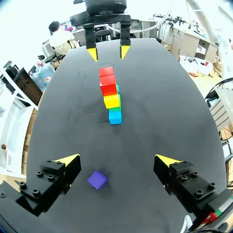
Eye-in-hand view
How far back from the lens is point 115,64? 16.6 in
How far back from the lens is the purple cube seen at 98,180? 7.3 in
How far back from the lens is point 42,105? 14.0 in
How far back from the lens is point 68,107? 13.0 in
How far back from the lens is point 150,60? 16.6 in
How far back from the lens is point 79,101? 13.2 in
